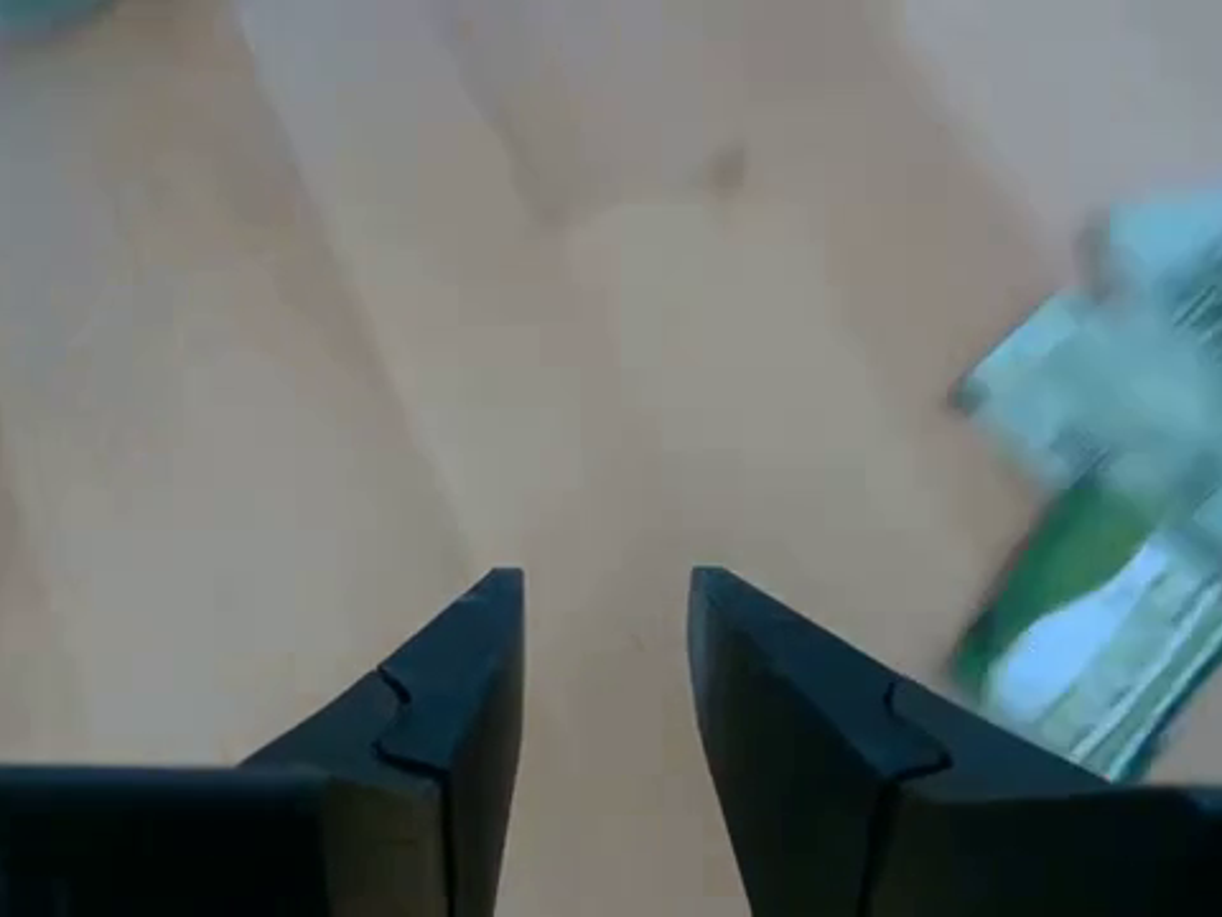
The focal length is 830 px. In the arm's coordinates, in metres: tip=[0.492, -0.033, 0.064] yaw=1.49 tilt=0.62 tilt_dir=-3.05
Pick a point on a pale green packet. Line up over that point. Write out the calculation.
Pale green packet: pixel (1123, 607)
Spot straight below the gripper: (594, 638)
Offset right in the picture ≈ 0.101 m
Offset up in the picture ≈ 0.004 m
Picture right, in the arm's axes = (cos(yaw), sin(yaw)) = (cos(1.49), sin(1.49)) = (0.081, 0.997)
Picture up, in the arm's axes = (-sin(yaw), cos(yaw)) = (-0.997, 0.081)
Move = offset right · picture right + offset up · picture up = 0.101 · (0.081, 0.997) + 0.004 · (-0.997, 0.081) = (0.004, 0.101) m
New position = tip + move = (0.492, -0.033) + (0.004, 0.101) = (0.496, 0.068) m
Distance to move = √(0.004² + 0.101²) = 0.101 m
Lined up before moving (within 0.02 m)? 0.101 ≥ 0.02, so no
